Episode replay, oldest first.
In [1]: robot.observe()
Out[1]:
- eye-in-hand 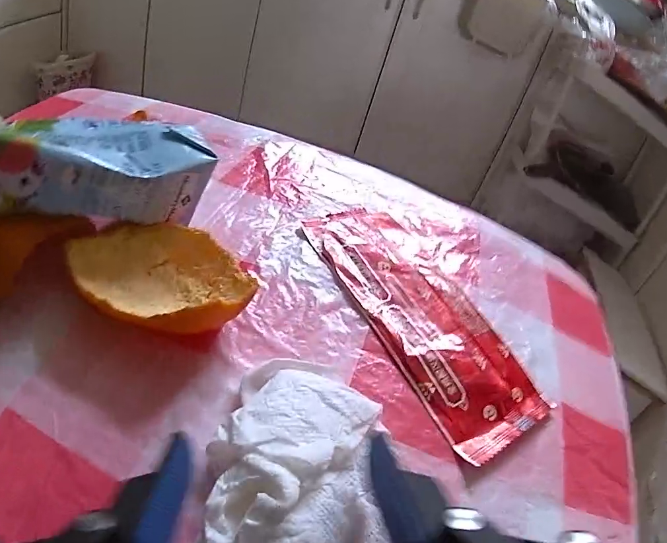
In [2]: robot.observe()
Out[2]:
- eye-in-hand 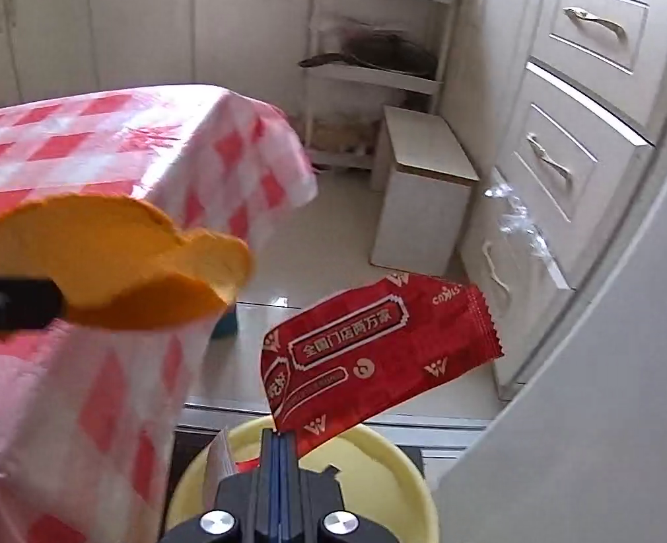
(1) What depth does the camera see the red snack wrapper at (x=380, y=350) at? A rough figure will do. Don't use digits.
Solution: One hundred thirty millimetres
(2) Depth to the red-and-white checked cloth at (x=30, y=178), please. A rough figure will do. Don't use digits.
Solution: Two hundred ninety-one millimetres
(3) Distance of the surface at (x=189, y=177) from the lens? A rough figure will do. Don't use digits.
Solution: Three hundred forty-eight millimetres
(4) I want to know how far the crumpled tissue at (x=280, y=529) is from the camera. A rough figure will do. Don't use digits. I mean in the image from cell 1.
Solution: Ninety-seven millimetres
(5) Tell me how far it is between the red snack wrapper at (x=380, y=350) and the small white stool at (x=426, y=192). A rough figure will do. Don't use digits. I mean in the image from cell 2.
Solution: Seven hundred forty-three millimetres
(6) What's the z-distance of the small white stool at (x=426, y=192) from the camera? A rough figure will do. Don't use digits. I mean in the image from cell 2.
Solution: Eight hundred twenty-four millimetres
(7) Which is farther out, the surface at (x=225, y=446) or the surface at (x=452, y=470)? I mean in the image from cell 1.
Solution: The surface at (x=452, y=470)
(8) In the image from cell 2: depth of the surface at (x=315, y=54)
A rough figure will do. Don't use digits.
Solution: One thousand one hundred forty-five millimetres
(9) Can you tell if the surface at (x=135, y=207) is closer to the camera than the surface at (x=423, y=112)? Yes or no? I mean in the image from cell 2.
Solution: Yes
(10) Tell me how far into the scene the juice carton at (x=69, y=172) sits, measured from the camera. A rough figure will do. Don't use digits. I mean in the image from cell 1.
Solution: One hundred twenty-eight millimetres
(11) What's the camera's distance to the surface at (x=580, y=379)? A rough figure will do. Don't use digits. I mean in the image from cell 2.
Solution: Two hundred sixty-six millimetres
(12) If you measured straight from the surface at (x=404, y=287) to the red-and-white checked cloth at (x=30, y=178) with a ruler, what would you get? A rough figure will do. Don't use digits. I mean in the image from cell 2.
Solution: Three hundred fifty-two millimetres
